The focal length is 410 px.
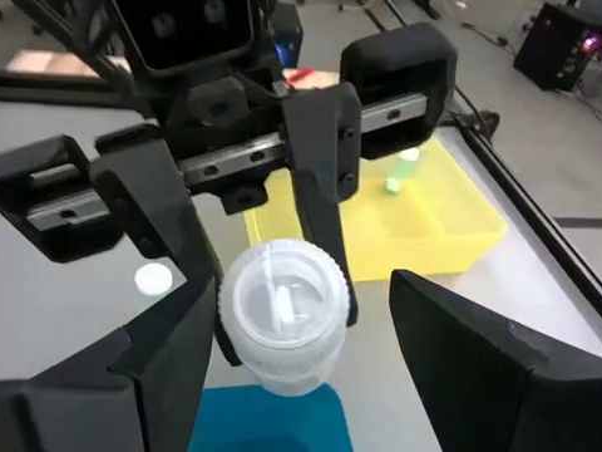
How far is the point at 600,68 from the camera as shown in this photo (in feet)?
10.732

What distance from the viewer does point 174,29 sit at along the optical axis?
0.141 metres

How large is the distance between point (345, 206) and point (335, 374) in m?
0.212

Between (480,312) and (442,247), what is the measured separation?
326 mm

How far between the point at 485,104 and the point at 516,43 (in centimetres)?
127.1

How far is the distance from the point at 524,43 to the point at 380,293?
135.06 inches

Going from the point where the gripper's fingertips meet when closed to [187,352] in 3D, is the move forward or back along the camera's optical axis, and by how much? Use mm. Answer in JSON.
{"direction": "back", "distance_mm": 30}

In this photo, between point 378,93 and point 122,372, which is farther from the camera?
point 378,93

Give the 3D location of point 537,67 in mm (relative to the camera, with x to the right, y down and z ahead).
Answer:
(1697, -1143, 3040)

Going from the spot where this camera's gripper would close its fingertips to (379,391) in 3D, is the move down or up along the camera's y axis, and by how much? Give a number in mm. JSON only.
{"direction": "down", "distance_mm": 116}

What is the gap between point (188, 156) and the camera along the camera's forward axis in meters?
0.162

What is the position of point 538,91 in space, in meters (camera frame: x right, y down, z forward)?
(1.697, -0.967, 3.028)

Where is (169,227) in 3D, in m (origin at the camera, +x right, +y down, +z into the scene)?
(-0.043, 0.001, 0.133)

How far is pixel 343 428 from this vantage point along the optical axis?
0.805 feet

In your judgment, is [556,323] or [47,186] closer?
[47,186]

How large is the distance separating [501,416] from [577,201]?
242.5 centimetres

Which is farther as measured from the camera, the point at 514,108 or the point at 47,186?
the point at 514,108

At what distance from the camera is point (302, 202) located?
0.135m

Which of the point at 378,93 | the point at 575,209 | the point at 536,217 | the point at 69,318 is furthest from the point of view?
the point at 575,209

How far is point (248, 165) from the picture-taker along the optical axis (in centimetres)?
16.7

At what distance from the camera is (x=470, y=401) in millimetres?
74

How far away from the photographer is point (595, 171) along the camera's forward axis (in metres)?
2.334

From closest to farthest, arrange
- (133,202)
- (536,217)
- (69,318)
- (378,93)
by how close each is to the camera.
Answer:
1. (133,202)
2. (378,93)
3. (69,318)
4. (536,217)

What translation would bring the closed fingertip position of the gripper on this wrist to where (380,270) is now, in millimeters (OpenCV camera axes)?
(73, 25, 292)

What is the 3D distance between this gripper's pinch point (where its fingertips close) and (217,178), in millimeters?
83

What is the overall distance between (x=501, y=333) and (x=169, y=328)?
0.058 m

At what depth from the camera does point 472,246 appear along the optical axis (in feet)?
1.322
